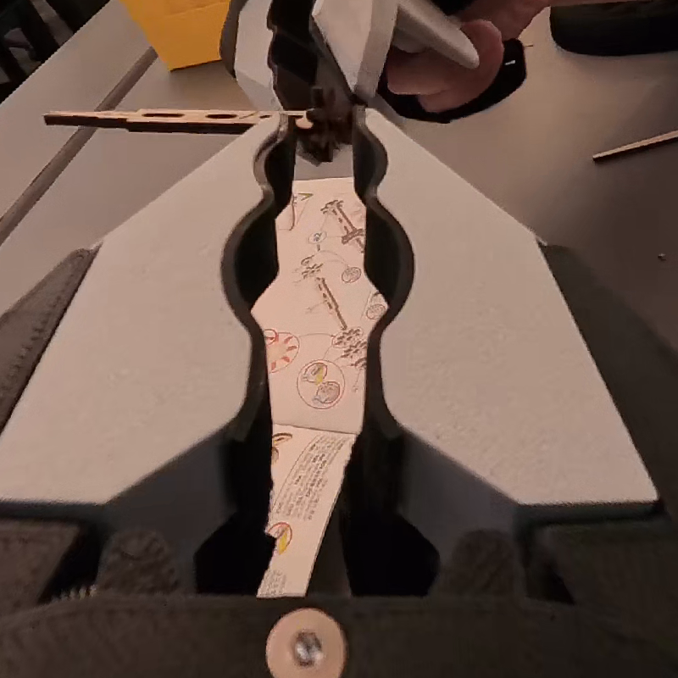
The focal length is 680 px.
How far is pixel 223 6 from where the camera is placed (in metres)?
0.487

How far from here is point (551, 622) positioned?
0.193ft

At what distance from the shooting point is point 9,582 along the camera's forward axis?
65 mm

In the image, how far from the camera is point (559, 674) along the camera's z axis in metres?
0.057

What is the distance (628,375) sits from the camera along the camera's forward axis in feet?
0.262

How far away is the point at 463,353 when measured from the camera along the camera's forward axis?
8.2cm

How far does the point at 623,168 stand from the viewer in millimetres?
308

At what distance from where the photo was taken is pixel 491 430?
75 mm

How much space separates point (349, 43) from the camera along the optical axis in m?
0.145
